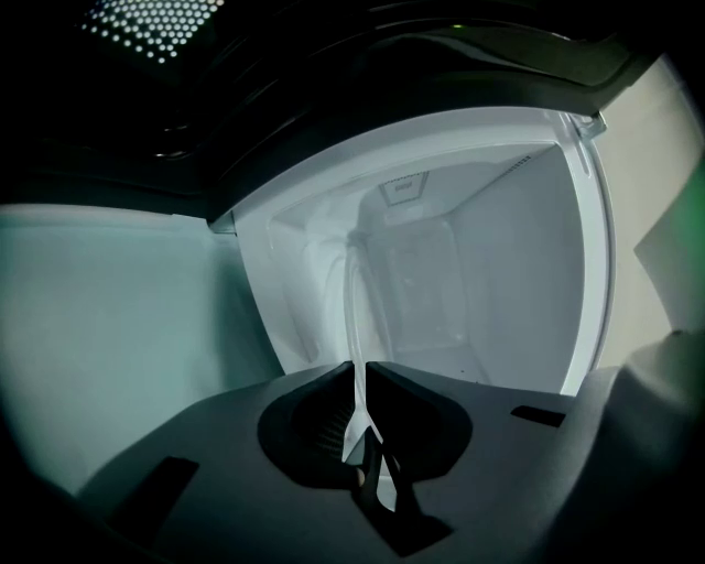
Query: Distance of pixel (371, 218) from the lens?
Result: 0.264 m.
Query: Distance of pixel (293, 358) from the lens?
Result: 0.113 m.
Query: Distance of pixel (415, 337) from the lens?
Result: 0.350 m.
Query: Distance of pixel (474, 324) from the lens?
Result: 0.279 m.
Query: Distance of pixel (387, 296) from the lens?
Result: 0.354 m.
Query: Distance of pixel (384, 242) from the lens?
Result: 0.330 m.
